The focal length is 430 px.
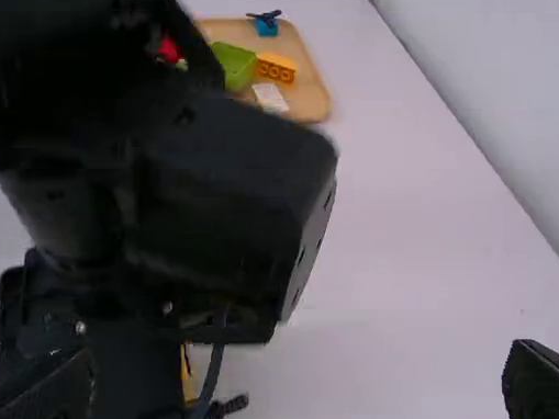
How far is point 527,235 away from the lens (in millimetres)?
467

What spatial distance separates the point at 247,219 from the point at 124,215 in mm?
44

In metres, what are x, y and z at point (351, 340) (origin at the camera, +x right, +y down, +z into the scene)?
(0.063, 0.114, 0.372)

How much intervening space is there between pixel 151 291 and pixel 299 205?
0.104 m

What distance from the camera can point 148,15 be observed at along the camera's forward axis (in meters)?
0.150

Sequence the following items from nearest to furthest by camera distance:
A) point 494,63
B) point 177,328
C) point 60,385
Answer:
point 60,385, point 177,328, point 494,63

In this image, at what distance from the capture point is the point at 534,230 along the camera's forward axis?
0.472 m

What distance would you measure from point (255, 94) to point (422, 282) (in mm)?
327

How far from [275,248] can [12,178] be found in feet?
0.283

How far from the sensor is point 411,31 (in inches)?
29.05

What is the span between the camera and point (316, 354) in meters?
0.363

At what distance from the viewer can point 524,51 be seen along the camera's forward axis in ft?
1.639

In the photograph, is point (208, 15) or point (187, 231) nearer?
point (187, 231)

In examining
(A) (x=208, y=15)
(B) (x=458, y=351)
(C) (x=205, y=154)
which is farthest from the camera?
(A) (x=208, y=15)

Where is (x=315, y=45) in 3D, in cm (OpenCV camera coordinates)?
(5.9, -26.8, 70.1)

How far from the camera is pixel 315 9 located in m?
0.785

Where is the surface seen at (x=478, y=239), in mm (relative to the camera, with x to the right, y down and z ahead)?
(216, 33, 457)

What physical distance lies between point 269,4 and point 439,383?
0.689 metres

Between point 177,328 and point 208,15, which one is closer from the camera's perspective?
point 177,328

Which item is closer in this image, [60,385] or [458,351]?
[60,385]

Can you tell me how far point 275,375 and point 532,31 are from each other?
47.4 centimetres

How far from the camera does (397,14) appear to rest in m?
0.778

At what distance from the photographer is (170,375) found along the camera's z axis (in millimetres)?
198
